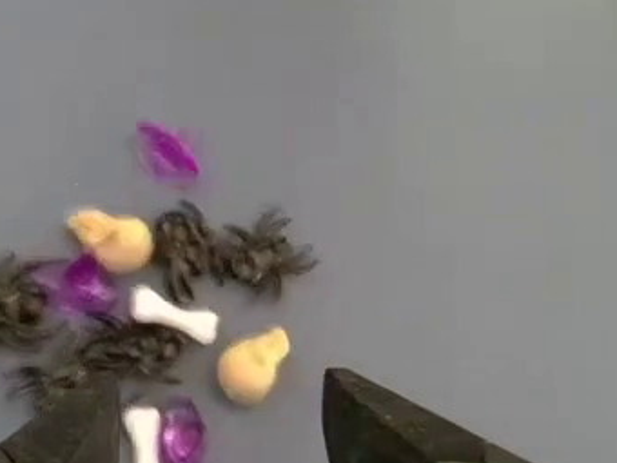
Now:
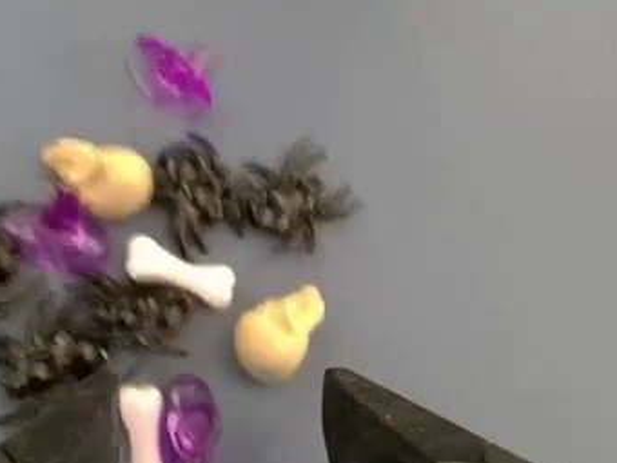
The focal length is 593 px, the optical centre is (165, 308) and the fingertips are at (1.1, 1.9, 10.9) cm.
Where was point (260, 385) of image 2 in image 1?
[239, 408]
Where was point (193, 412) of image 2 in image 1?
[186, 428]
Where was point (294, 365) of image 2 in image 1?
[265, 392]
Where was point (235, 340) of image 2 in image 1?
[218, 371]
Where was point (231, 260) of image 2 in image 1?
[214, 305]
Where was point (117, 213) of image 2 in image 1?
[124, 268]
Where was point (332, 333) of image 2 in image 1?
[297, 366]
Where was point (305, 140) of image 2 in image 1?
[275, 209]
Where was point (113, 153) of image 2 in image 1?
[122, 220]
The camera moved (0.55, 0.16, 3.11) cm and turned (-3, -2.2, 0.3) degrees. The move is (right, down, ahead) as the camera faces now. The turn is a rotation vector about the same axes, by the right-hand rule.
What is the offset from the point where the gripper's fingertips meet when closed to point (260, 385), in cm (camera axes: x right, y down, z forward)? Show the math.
Same point in image 1: (239, 408)
Lens distortion: small
Corrected for the turn = (239, 408) rotated by (3, 2.2, -0.3) degrees = (262, 376)
Parallax in y = 376 - 385 = -9 px, too small to triangulate
Depth by eye ≈ 13.0 cm
Right of the camera = (x - centre x) × depth / focal length = (260 - 165) × 13.0 / 593 = 2.1 cm
Down from the camera = (y - centre y) × depth / focal length = (385 - 308) × 13.0 / 593 = 1.7 cm
Offset = (right, down, depth) - fingertips = (2.1, 1.7, 13.0) - (1.1, 1.9, 10.9) = (1.0, -0.2, 2.1) cm
Between the fingers? no
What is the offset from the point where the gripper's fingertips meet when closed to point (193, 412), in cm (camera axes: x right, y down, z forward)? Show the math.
Same point in image 1: (186, 428)
Lens distortion: small
Corrected for the turn = (186, 428) rotated by (3, 2.2, -0.3) degrees = (209, 396)
Parallax in x = 209 - 193 = 16 px
Pixels from centre = 209 - 165 = 44 px
Depth = (focal length × move right - pixels from centre × move ahead) / parallax = (593 × 0.55 - 44 × 3.11) / 16 = (326.15 - 136.84) / 16 = 189.31 / 16 = 11.8 cm
Right of the camera = (x - centre x) × depth / focal length = (193 - 165) × 11.8 / 593 = 0.6 cm
Down from the camera = (y - centre y) × depth / focal length = (412 - 308) × 11.8 / 593 = 2.1 cm
Offset = (right, down, depth) - fingertips = (0.6, 2.1, 11.8) - (1.1, 1.9, 10.9) = (-0.5, 0.2, 0.9) cm
Between the fingers? maybe
